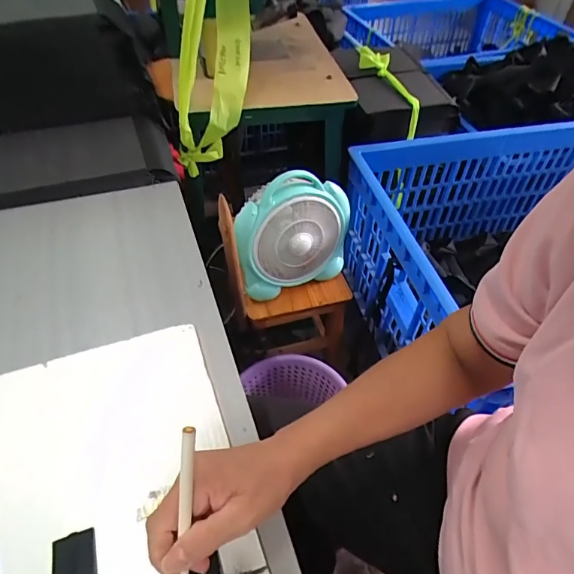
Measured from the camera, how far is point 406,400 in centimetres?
39.7

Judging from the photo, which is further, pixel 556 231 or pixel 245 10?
pixel 245 10

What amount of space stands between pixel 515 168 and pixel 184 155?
85.0 centimetres

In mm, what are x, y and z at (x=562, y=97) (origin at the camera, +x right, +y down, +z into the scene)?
(767, -528, 1236)

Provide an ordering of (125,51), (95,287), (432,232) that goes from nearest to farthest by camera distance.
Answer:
(95,287) < (125,51) < (432,232)

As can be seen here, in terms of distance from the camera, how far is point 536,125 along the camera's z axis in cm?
108.3

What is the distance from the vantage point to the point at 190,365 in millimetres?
455

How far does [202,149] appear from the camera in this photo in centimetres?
84.7

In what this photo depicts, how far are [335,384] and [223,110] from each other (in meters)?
0.606

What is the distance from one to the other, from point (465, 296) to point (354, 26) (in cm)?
121.7

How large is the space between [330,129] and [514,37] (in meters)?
1.547

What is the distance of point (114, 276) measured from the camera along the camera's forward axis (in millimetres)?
552

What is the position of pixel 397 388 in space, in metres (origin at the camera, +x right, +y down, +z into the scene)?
(0.099, 0.091, 0.397)

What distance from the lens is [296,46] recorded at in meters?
0.987

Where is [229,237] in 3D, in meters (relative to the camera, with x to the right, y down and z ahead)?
(-0.094, -0.081, 0.730)

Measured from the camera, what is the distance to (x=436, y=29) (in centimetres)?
211.1

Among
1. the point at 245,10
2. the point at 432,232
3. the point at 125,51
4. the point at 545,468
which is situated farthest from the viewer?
the point at 432,232

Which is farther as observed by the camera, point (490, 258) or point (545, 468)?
point (490, 258)

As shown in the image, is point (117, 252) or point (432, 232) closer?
point (117, 252)

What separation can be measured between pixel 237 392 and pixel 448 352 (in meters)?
0.209

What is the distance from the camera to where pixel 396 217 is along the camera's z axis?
82.2 cm

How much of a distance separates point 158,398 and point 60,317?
0.175 meters

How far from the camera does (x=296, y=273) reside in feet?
2.982
